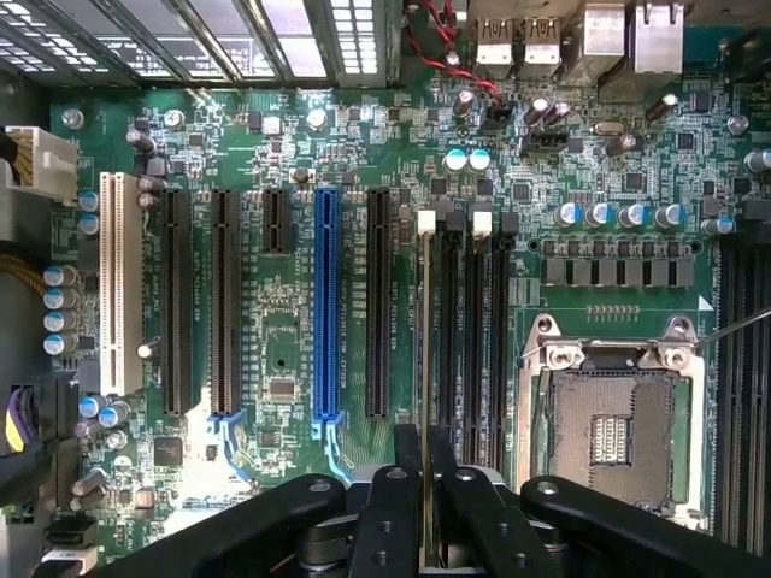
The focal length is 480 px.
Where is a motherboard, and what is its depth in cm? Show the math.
Position in the image: (317, 270)
Edge pixels: (69, 327), (718, 298)
Apparent size = √((718 − 69)² + (327 − 298)²) = 650 px
Real size ≈ 26.5 cm
Distance from the camera = focal length × real size / apparent size = 480 × 26.5 / 650 = 19.6 cm
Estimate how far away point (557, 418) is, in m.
0.192
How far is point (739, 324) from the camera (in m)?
0.165
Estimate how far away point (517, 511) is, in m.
0.091
